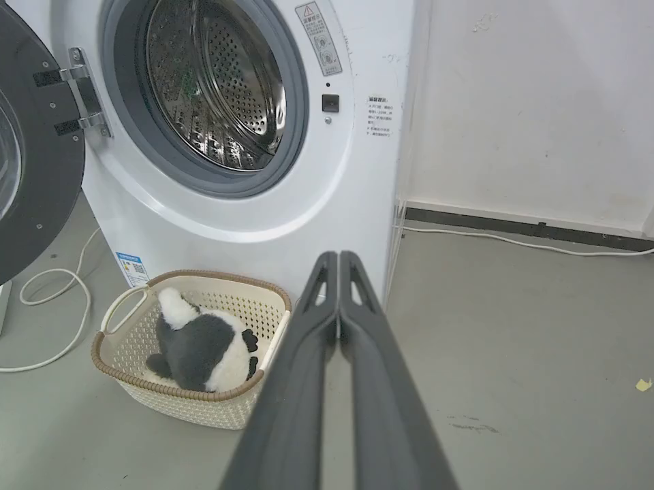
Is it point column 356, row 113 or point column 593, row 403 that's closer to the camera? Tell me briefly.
Point column 356, row 113, by the look of it.

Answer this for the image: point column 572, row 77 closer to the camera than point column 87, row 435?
No.

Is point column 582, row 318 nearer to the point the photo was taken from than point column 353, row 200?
No.

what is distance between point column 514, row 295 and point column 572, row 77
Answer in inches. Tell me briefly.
Roughly 20.5 inches in a straight line.

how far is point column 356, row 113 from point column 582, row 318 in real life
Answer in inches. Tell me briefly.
Around 28.1 inches, point to point.

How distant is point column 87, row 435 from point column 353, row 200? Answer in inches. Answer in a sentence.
I get 23.5 inches.

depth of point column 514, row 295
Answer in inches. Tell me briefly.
Depth: 31.6 inches.

